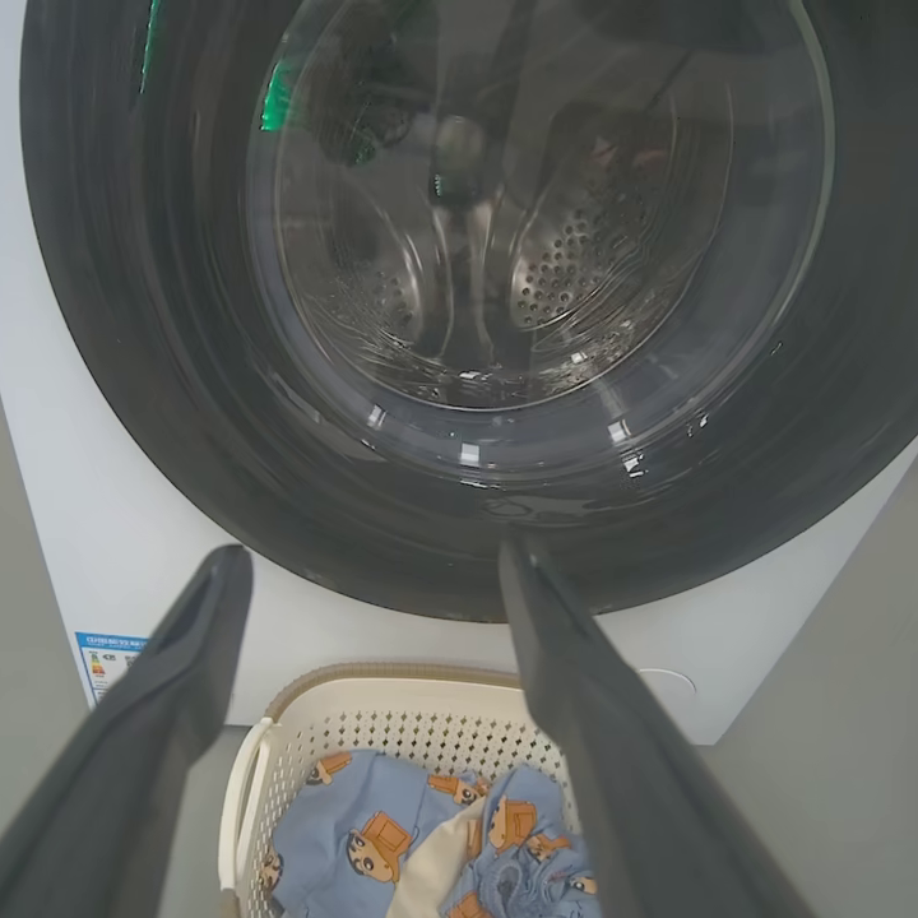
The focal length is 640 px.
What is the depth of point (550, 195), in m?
0.349
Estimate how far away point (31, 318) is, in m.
0.348
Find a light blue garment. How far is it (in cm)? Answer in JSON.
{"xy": [370, 807], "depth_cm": 47.6}
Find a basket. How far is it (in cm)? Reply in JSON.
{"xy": [443, 715], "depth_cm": 50.7}
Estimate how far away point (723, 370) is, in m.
0.370
